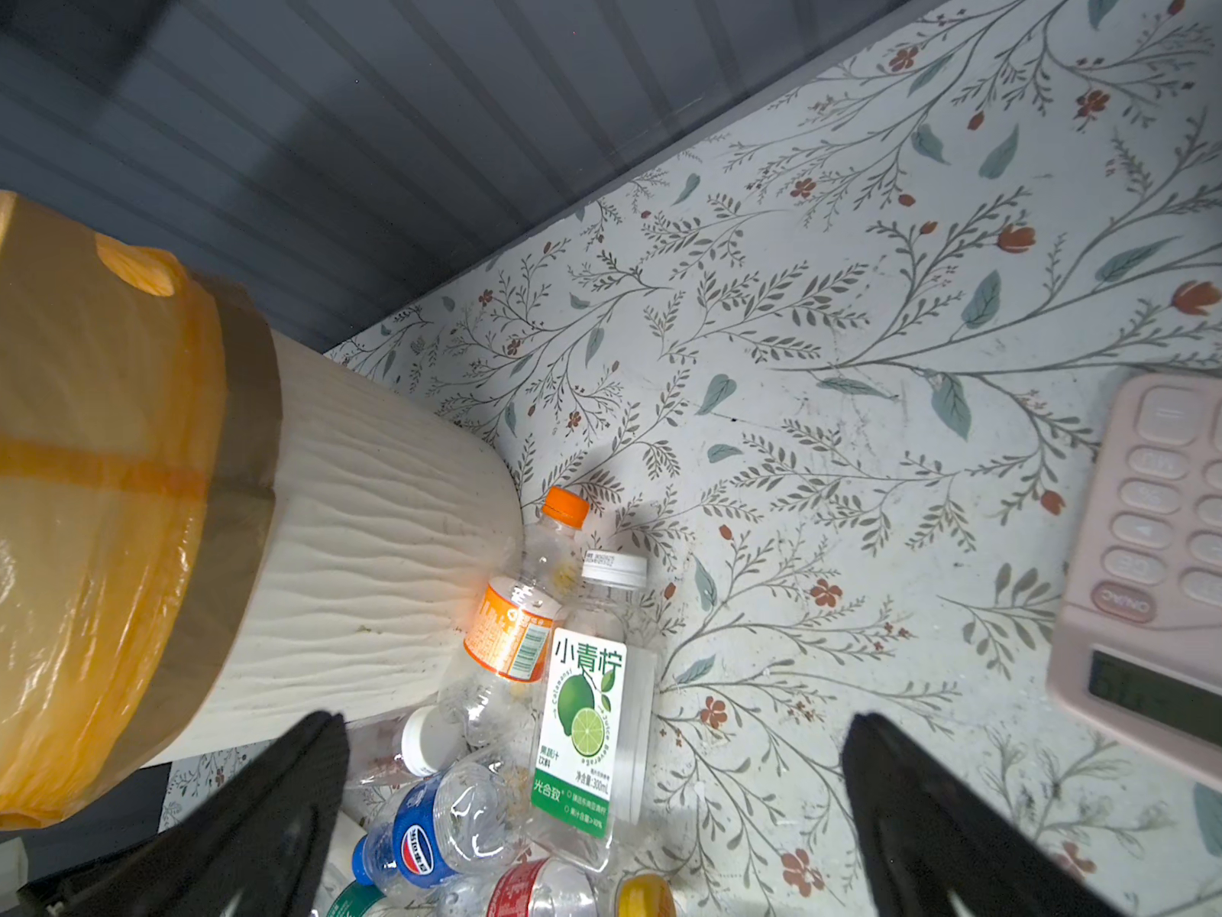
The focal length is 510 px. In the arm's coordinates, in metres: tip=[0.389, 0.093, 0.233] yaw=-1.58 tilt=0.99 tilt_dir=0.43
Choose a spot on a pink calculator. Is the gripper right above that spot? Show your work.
Pink calculator: pixel (1205, 625)
Where the gripper would land: (823, 694)
Offset right in the picture ≈ 0.139 m
Offset up in the picture ≈ 0.023 m
Picture right, in the arm's axes = (cos(yaw), sin(yaw)) = (cos(-1.58), sin(-1.58)) = (-0.009, -1.000)
Picture up, in the arm's axes = (-sin(yaw), cos(yaw)) = (1.000, -0.009)
Move = offset right · picture right + offset up · picture up = 0.139 · (-0.009, -1.000) + 0.023 · (1.000, -0.009) = (0.022, -0.139) m
Goal = tip + move = (0.389, 0.093) + (0.022, -0.139) = (0.411, -0.046) m
Distance to move = √(0.022² + (-0.139)²) = 0.141 m
Lined up (within 0.02 m)? 0.141 ≥ 0.02, so no
